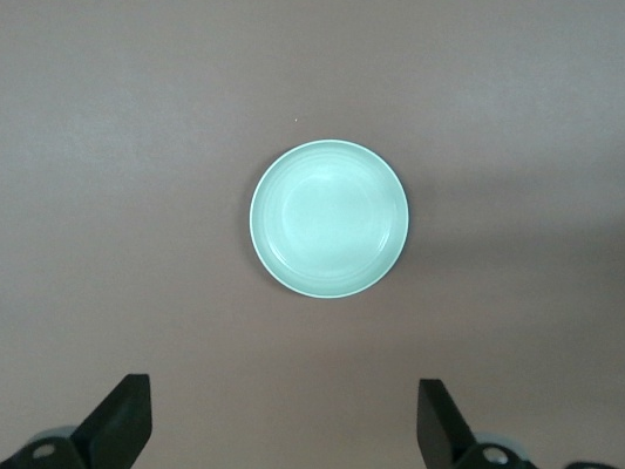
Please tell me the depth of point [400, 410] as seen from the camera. Around 22.9 inches.
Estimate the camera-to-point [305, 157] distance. Around 20.5 inches.
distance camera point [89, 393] Around 23.0 inches.
